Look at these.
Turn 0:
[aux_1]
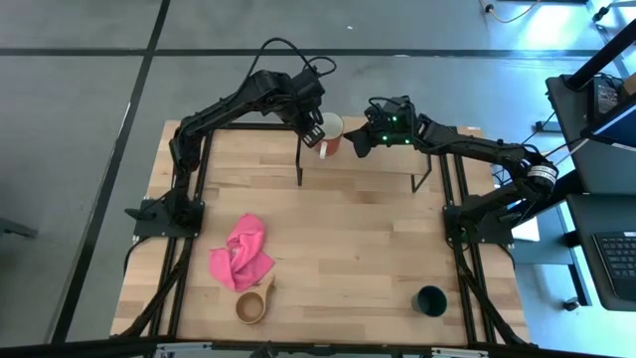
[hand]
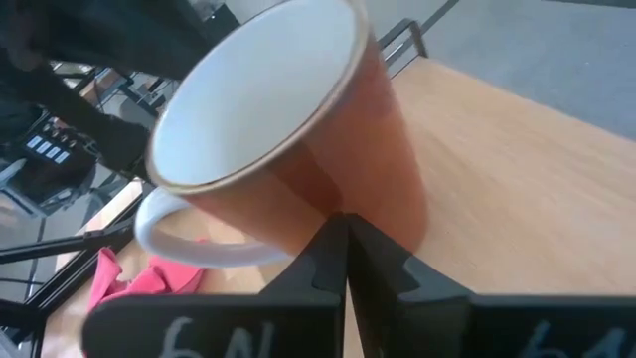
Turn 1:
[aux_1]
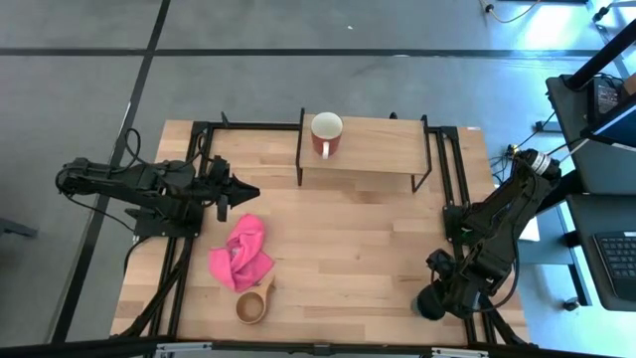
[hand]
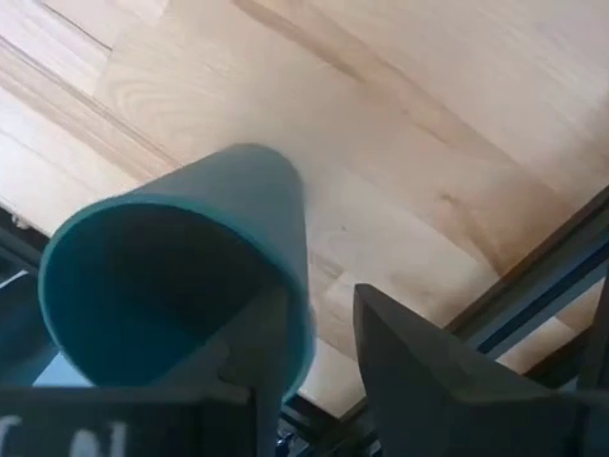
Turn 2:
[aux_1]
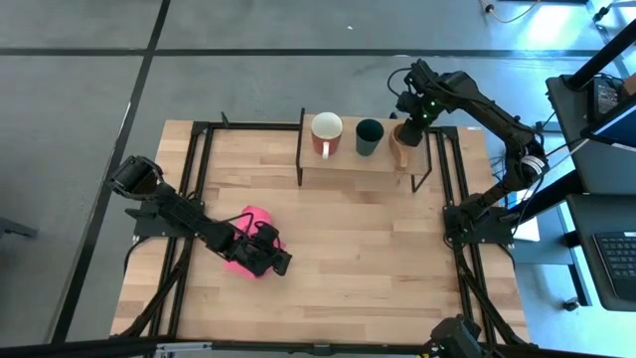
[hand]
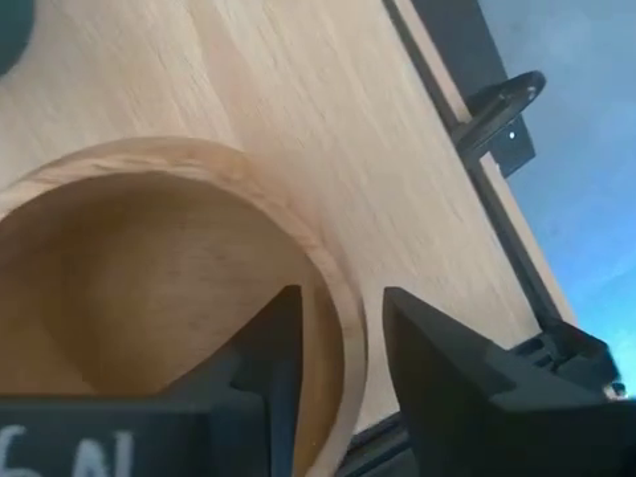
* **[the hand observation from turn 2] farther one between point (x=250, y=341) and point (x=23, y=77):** Point (x=23, y=77)
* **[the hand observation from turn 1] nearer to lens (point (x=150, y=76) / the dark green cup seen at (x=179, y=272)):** The dark green cup seen at (x=179, y=272)
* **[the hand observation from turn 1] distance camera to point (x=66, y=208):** 236 mm
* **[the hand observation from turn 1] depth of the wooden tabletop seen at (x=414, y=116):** 190 mm
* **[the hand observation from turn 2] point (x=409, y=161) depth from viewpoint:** 144 mm
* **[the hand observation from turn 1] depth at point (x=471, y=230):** 208 mm
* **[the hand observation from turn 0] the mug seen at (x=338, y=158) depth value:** 99 mm
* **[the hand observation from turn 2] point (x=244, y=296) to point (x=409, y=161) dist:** 70 mm
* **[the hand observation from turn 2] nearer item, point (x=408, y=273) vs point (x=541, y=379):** Point (x=541, y=379)
